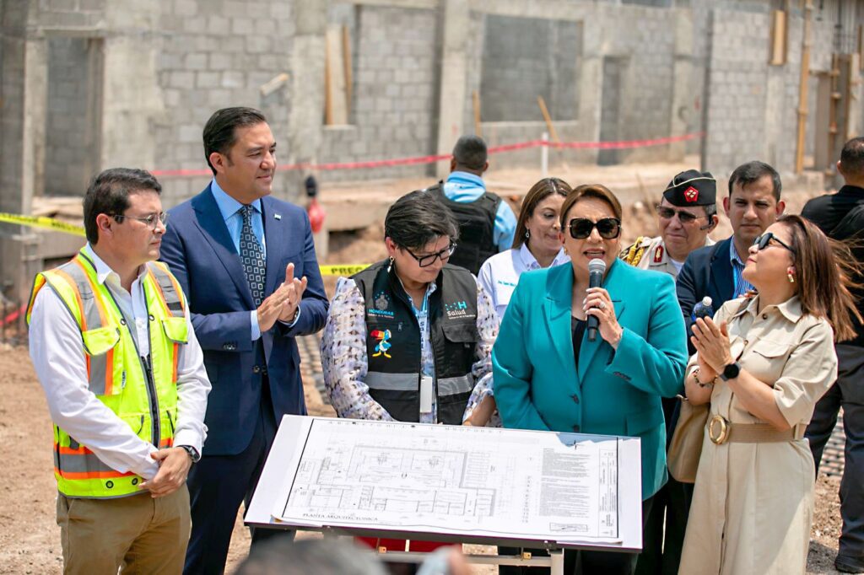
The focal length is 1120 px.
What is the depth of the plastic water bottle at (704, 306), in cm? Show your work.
Edge pixels: (703, 297), (703, 318)
Actual size: about 8.8 cm
Apparent size = 318 - 297 = 21 px
Depth = focal length * actual size / apparent size = 1120 * 8.8 / 21 = 469.3 cm
